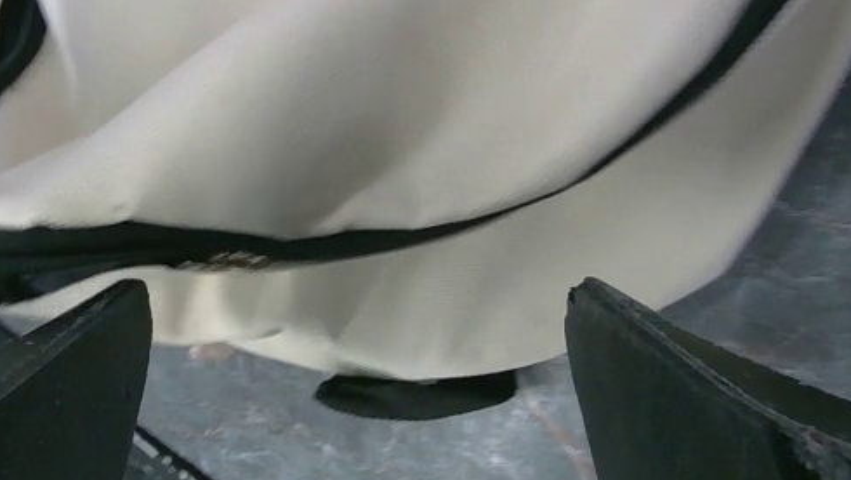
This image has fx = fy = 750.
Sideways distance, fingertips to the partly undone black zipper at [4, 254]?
7 centimetres left.
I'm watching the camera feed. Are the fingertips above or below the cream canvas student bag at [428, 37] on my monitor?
Below.
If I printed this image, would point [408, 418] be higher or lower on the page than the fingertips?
Lower.
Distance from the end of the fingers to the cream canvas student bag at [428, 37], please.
5 centimetres.
